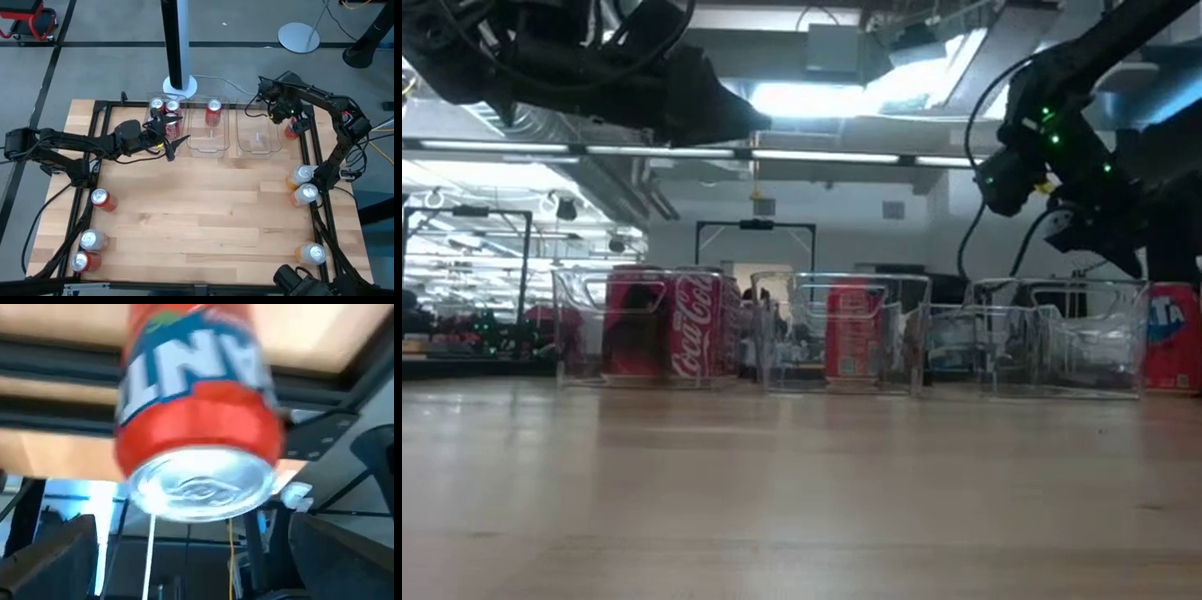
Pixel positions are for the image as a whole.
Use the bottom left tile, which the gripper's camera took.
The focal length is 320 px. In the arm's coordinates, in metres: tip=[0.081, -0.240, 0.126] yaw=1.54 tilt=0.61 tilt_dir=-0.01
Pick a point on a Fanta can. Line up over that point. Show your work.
Fanta can: at (198, 419)
Going straight down, the gripper lands at: (184, 486)
Gap right in the picture ≈ 0.003 m
Gap up in the picture ≈ 0.026 m
Picture right, in the arm's axes = (cos(yaw), sin(yaw)) = (cos(1.54), sin(1.54)) = (0.031, 1.000)
Picture up, in the arm's axes = (-sin(yaw), cos(yaw)) = (-1.000, 0.031)
Move = gap right × picture right + gap up × picture up = 0.003 × (0.031, 1.000) + 0.026 × (-1.000, 0.031) = (-0.026, 0.004) m
Target = tip + move = (0.081, -0.240) + (-0.026, 0.004) = (0.055, -0.236) m
Length of the move = √((-0.026)² + 0.004²) = 0.026 m
Lined up before moving (within 0.02 m)? 0.026 ≥ 0.02, so no
